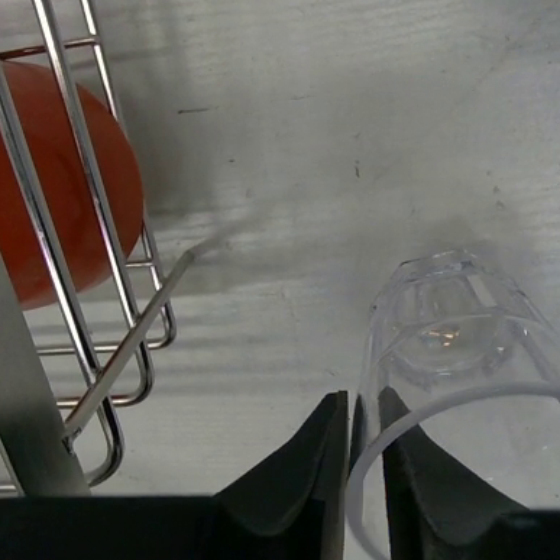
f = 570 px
Q1. Is the separation between the orange mug at (x=35, y=93) and the tool tip below 0.068 meters?
A1. no

